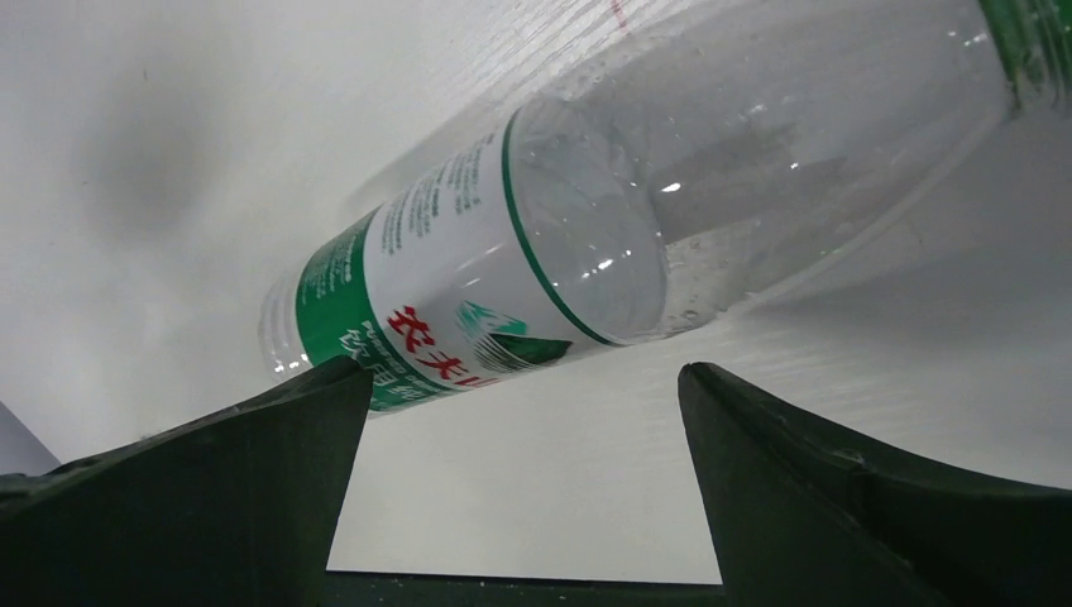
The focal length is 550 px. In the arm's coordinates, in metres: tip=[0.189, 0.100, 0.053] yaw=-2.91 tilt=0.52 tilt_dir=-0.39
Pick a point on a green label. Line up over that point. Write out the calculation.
Green label: at (340, 331)
Going straight down, the gripper lands at: (584, 286)
Offset right in the picture ≈ -0.042 m
Offset up in the picture ≈ 0.012 m (measured in the arm's xy plane; from this camera angle, the point appears below the landing spot)
Picture right, in the arm's axes = (cos(yaw), sin(yaw)) = (cos(-2.91), sin(-2.91)) = (-0.973, -0.230)
Picture up, in the arm's axes = (-sin(yaw), cos(yaw)) = (0.230, -0.973)
Move = offset right × picture right + offset up × picture up = -0.042 × (-0.973, -0.230) + 0.012 × (0.230, -0.973) = (0.044, -0.002) m
New position = tip + move = (0.189, 0.100) + (0.044, -0.002) = (0.233, 0.098) m
Length of the move = √(0.044² + (-0.002)²) = 0.044 m
Lined up already (within 0.02 m)? 0.044 ≥ 0.02, so no
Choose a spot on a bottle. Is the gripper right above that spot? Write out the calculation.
Bottle: at (694, 171)
Going straight down, the gripper lands at: (584, 286)
Offset right in the picture ≈ 0.033 m
Offset up in the picture ≈ 0.051 m
Picture right, in the arm's axes = (cos(yaw), sin(yaw)) = (cos(-2.91), sin(-2.91)) = (-0.973, -0.230)
Picture up, in the arm's axes = (-sin(yaw), cos(yaw)) = (0.230, -0.973)
Move = offset right × picture right + offset up × picture up = 0.033 × (-0.973, -0.230) + 0.051 × (0.230, -0.973) = (-0.020, -0.057) m
New position = tip + move = (0.189, 0.100) + (-0.020, -0.057) = (0.169, 0.043) m
Length of the move = √((-0.020)² + (-0.057)²) = 0.060 m
Lined up (within 0.02 m)? 0.060 ≥ 0.02, so no
